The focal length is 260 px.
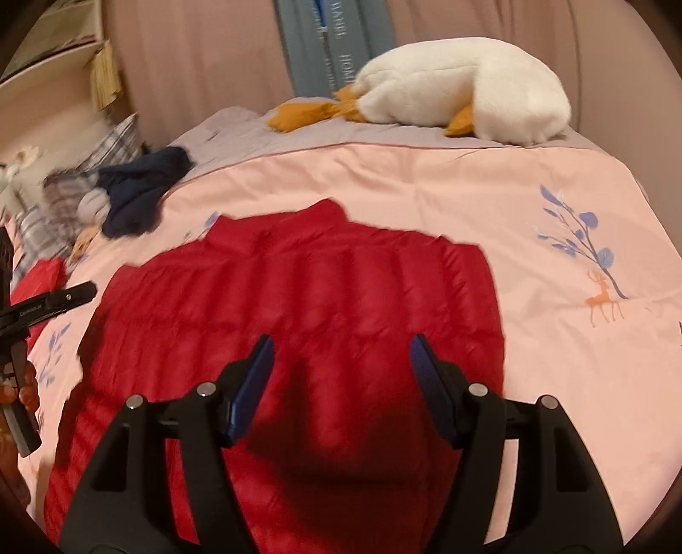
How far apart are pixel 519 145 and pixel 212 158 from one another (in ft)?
2.301

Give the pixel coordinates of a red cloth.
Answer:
(43, 273)

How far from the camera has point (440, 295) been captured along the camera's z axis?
15.7 cm

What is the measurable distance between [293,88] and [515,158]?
970mm

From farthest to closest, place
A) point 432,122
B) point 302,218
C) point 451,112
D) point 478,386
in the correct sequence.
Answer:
point 432,122, point 451,112, point 302,218, point 478,386

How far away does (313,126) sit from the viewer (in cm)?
55.7

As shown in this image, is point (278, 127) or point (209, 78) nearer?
point (278, 127)

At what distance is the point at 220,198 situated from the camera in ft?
1.481

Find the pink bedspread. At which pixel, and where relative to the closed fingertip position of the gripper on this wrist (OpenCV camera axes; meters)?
[554, 375], offset (0.159, 0.042, 0.007)

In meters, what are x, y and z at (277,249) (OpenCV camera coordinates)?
(-0.070, -0.024, 0.279)

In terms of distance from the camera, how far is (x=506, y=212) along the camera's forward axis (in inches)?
11.41

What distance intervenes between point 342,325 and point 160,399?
136mm

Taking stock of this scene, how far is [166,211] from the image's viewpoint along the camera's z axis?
492 millimetres

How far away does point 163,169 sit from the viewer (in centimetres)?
46.4

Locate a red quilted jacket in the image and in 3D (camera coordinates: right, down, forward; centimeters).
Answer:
[320, 290], at (-1.4, 1.2, 16.8)

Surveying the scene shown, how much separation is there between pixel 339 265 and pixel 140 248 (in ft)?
1.598

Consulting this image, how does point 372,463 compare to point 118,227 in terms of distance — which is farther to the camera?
point 118,227

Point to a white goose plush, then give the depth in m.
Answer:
(460, 90), 0.355 m

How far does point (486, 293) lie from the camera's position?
0.157 metres

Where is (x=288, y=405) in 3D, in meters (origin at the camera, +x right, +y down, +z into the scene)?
(-0.028, 0.071, 0.123)

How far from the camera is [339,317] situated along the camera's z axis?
15.5cm

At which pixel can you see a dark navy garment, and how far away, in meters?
(141, 196), 0.449 meters
